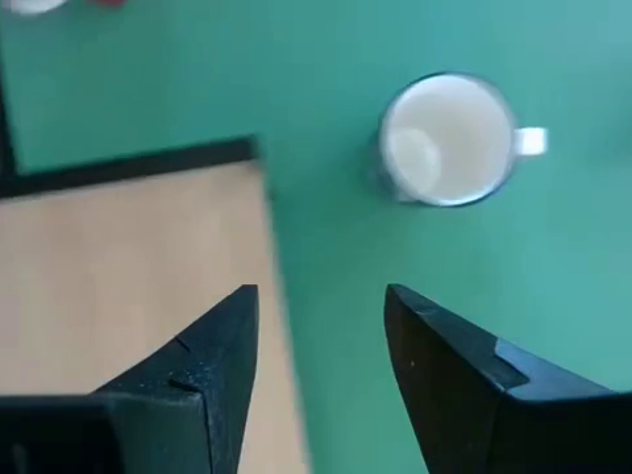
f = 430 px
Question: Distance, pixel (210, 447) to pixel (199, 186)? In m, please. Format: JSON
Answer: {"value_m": 0.170}

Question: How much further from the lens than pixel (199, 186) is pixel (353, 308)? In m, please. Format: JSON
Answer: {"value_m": 0.155}

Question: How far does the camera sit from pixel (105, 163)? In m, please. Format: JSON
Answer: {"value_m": 0.212}

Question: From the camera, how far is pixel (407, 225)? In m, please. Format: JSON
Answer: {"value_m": 0.373}

